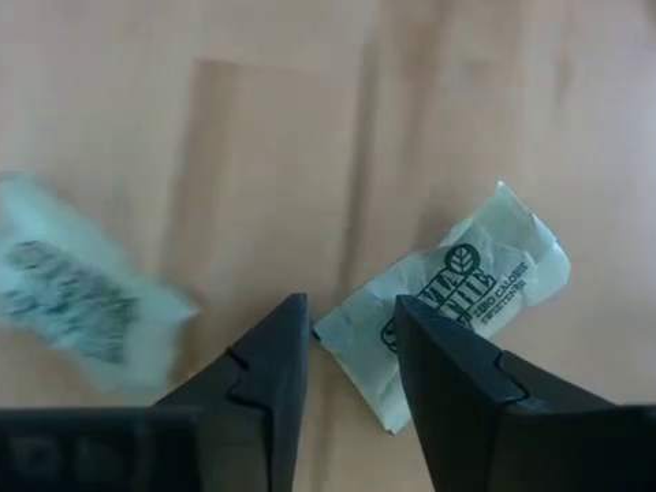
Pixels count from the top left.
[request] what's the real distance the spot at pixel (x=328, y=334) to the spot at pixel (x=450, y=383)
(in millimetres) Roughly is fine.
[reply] 32
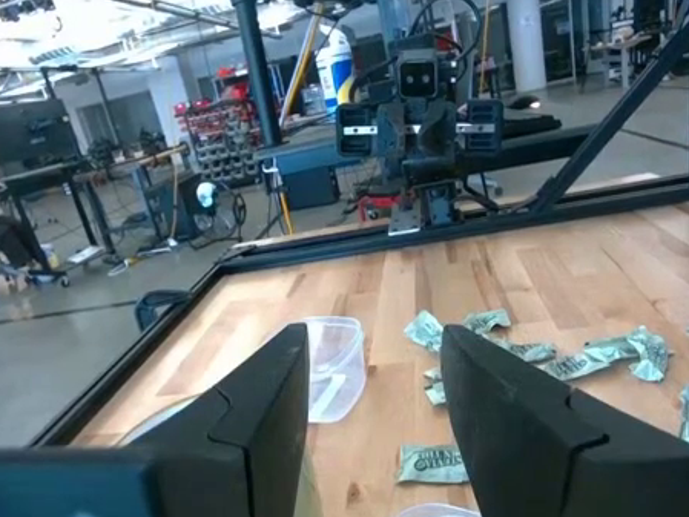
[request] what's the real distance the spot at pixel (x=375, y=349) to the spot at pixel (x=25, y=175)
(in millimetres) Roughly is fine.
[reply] 3806
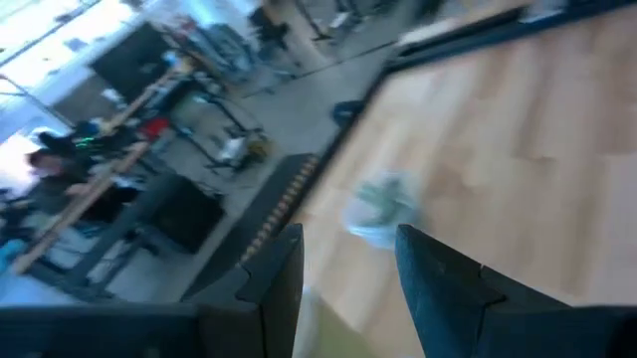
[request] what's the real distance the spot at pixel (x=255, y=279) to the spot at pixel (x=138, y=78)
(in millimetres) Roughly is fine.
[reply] 3339
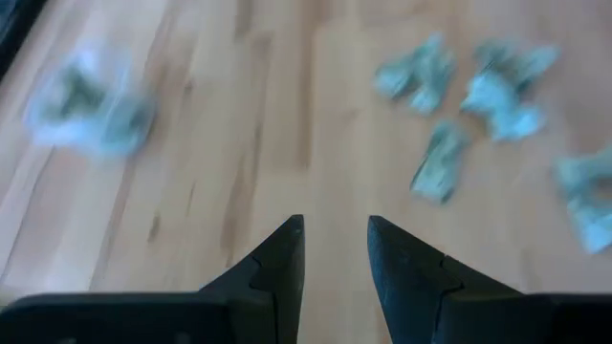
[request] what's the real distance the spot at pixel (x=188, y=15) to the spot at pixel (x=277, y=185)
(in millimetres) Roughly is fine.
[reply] 251
